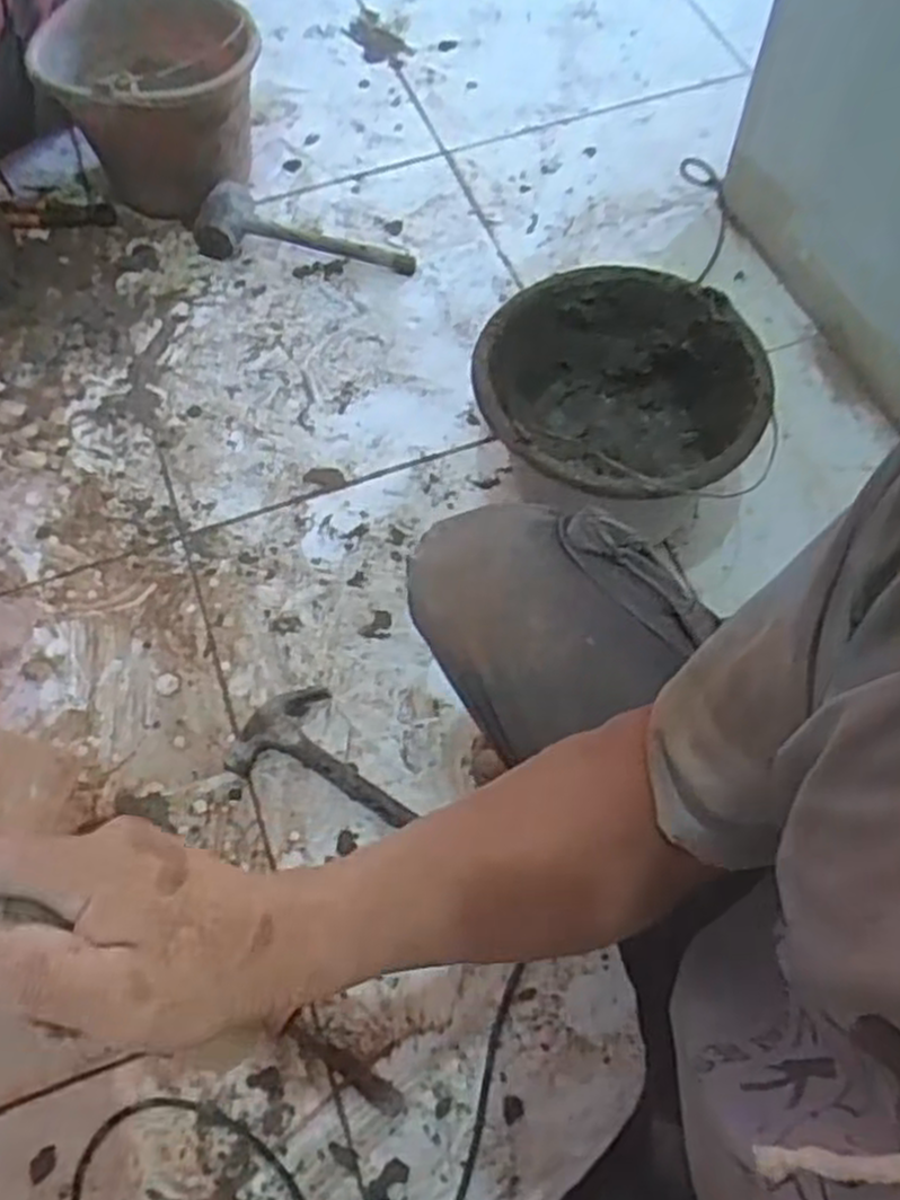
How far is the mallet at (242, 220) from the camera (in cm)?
116.3
